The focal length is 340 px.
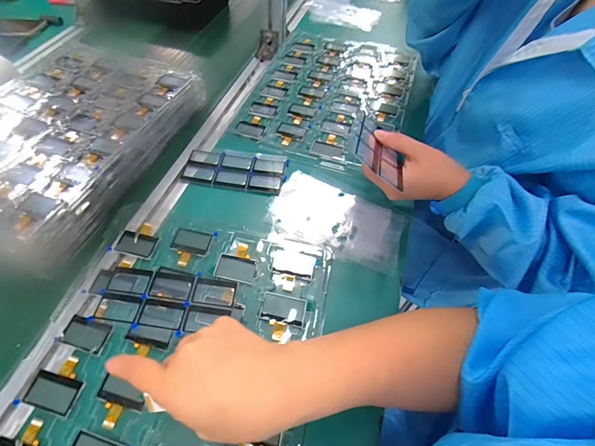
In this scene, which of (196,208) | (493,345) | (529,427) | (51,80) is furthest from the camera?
(51,80)

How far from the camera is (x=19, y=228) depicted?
0.332m

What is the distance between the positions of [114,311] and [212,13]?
730 millimetres

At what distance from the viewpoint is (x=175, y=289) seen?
359mm

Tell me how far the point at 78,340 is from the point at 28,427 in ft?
0.253

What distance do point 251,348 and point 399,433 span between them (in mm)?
212

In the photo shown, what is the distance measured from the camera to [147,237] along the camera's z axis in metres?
0.396

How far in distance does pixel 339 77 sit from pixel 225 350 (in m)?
0.548

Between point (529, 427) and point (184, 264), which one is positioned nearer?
point (529, 427)

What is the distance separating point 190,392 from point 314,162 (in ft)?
1.174

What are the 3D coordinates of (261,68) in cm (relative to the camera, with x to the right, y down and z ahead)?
(-7.1, -29.5, 64.7)

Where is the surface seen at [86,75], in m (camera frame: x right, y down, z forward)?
(-0.344, -0.239, 0.517)

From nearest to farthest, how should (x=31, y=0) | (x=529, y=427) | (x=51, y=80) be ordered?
(x=529, y=427)
(x=51, y=80)
(x=31, y=0)

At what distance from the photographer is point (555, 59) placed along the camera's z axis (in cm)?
36.6

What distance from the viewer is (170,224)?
0.410 metres

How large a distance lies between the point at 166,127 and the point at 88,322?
11.54 inches

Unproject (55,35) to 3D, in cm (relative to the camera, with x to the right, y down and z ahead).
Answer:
(-54.3, -42.1, 70.4)

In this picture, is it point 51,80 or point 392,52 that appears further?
point 392,52

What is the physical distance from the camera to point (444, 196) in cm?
41.2

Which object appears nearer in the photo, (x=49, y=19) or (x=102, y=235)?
(x=102, y=235)

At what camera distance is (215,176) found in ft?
1.533

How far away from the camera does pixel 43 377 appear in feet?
0.967

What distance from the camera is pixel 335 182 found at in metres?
0.476
